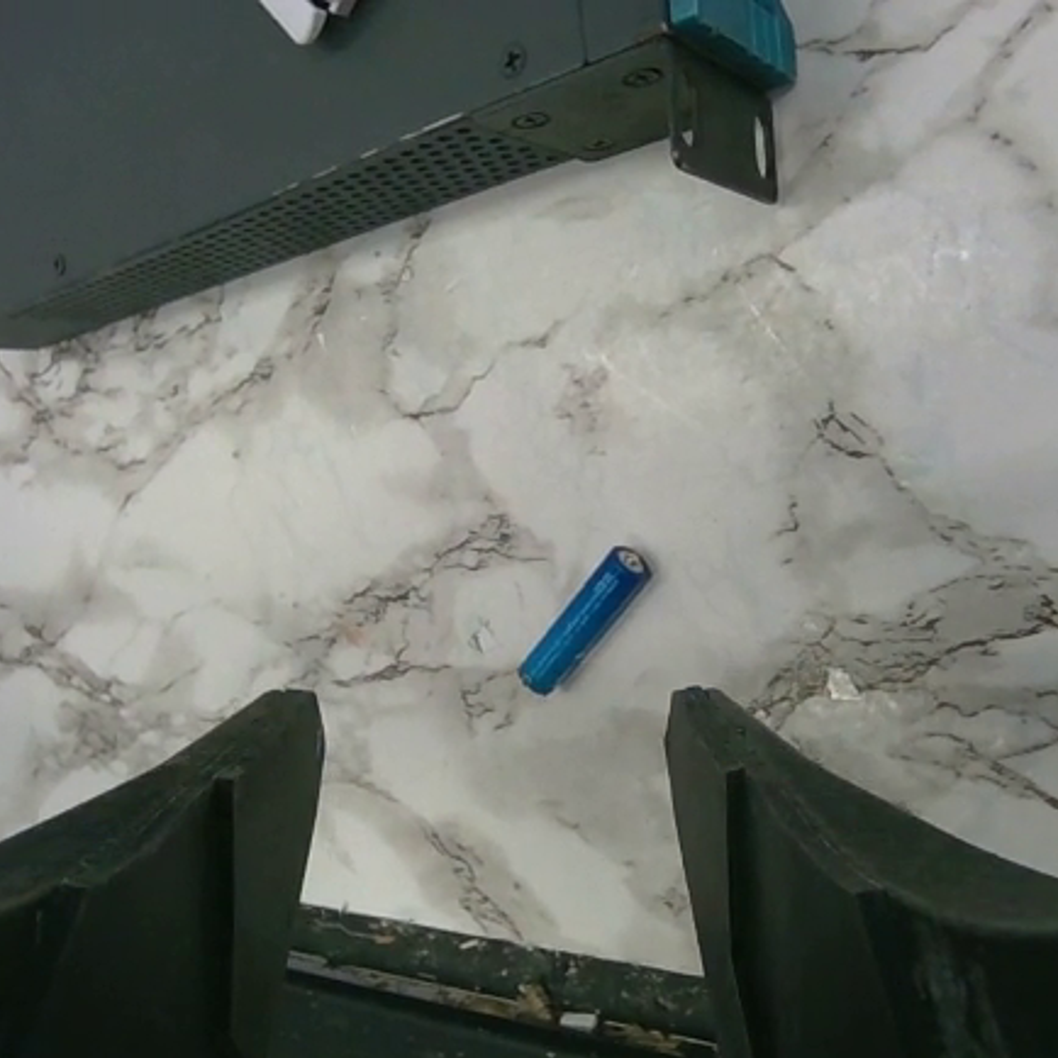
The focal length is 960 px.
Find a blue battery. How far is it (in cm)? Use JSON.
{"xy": [586, 620], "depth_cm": 21.9}
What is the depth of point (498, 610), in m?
0.247
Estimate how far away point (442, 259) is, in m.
0.236
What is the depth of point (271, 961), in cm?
11.9
